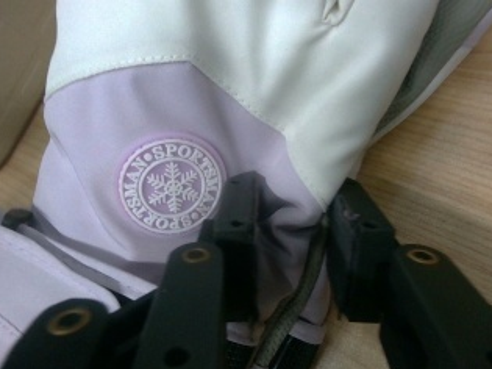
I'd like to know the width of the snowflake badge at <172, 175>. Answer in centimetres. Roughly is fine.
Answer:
Approx. 3 centimetres.
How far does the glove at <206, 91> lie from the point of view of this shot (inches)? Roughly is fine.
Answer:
Approx. 3 inches.
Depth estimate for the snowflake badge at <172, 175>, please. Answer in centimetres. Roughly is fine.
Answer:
Approx. 9 centimetres.
